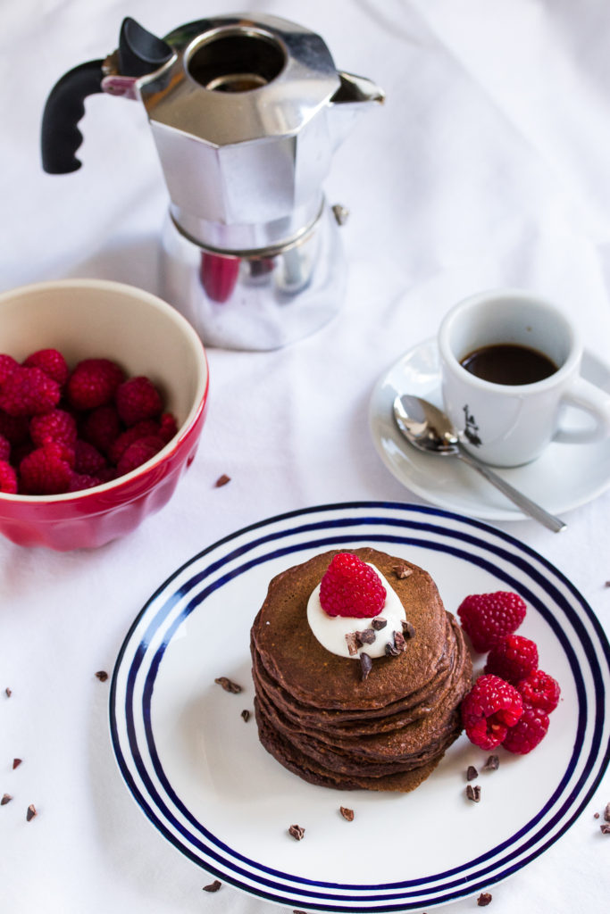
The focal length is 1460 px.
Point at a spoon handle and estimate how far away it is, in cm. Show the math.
Location: (513, 494)
Edges: (457, 451), (561, 530)
Apparent size = sqrt((561 - 457)**2 + (530 - 451)**2) = 131 px
Physical size ~ 5.4 cm
Distance from the camera = focal length * physical size / apparent size = 1460 * 5.4 / 131 = 60.2 cm
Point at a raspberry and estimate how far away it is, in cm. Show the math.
Location: (490, 711)
Edges: (480, 747), (499, 677)
Apparent size = sqrt((499 - 480)**2 + (747 - 677)**2) = 73 px
Physical size ~ 2.7 cm
Distance from the camera = focal length * physical size / apparent size = 1460 * 2.7 / 73 = 54.0 cm
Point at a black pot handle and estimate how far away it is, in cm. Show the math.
Location: (68, 117)
Edges: (49, 174), (88, 61)
Apparent size = sqrt((88 - 49)**2 + (174 - 61)**2) = 120 px
Physical size ~ 5.3 cm
Distance from the camera = focal length * physical size / apparent size = 1460 * 5.3 / 120 = 64.5 cm
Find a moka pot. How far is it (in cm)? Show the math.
Location: (234, 167)
Edges: (182, 28), (297, 337)
Apparent size = sqrt((297 - 182)**2 + (337 - 28)**2) = 330 px
Physical size ~ 14.3 cm
Distance from the camera = focal length * physical size / apparent size = 1460 * 14.3 / 330 = 63.3 cm
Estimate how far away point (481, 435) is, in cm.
62.2
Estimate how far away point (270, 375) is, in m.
0.679
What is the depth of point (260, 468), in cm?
64.7
